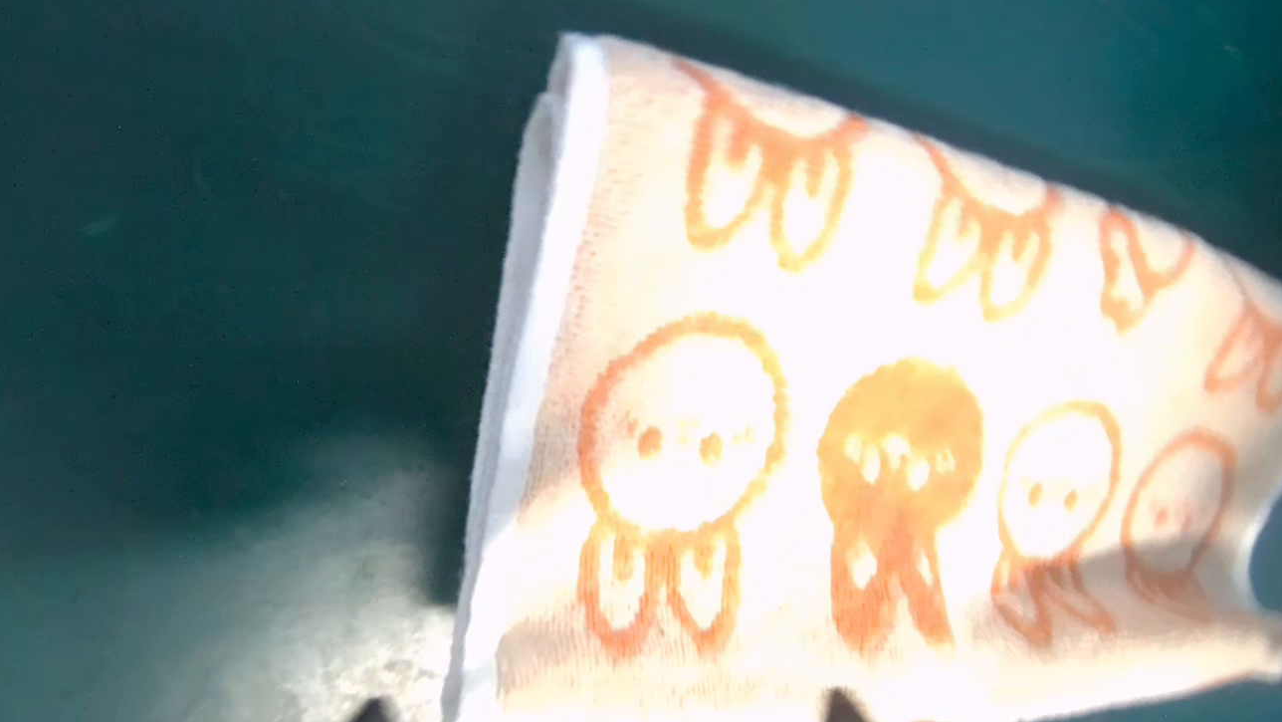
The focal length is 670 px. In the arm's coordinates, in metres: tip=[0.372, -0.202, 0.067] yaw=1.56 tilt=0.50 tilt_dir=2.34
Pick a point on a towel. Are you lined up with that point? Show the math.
Towel: pixel (899, 428)
Going straight down, the gripper lands at: (554, 597)
Error right in the picture ≈ 0.079 m
Error up in the picture ≈ 0.018 m
Picture right, in the arm's axes = (cos(yaw), sin(yaw)) = (cos(1.56), sin(1.56)) = (0.011, 1.000)
Picture up, in the arm's axes = (-sin(yaw), cos(yaw)) = (-1.000, 0.011)
Move = error right × picture right + error up × picture up = 0.079 × (0.011, 1.000) + 0.018 × (-1.000, 0.011) = (-0.017, 0.079) m
New position = tip + move = (0.372, -0.202) + (-0.017, 0.079) = (0.355, -0.123) m
Length of the move = √((-0.017)² + 0.079²) = 0.081 m
Lined up (within 0.02 m)? 0.081 ≥ 0.02, so no
